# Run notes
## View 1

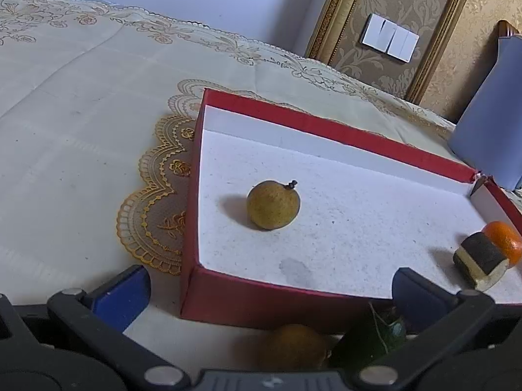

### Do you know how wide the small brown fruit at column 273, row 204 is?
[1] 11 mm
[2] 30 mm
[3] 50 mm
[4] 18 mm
2

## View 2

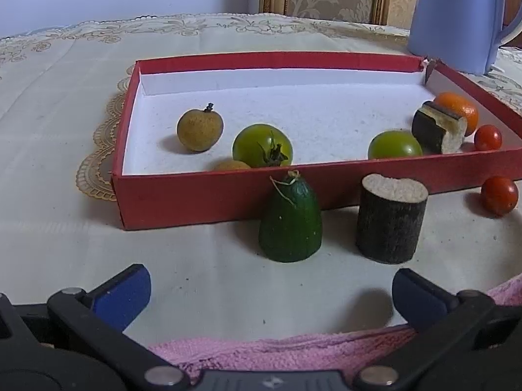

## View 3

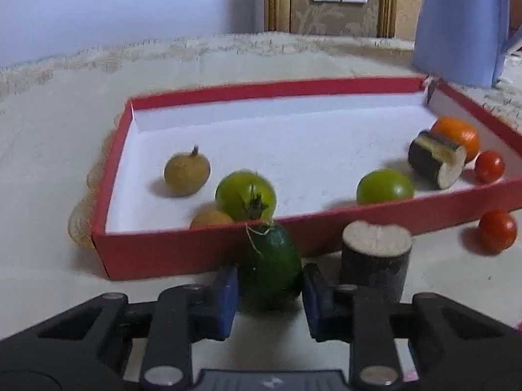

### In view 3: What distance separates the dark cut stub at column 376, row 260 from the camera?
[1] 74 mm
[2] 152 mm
2

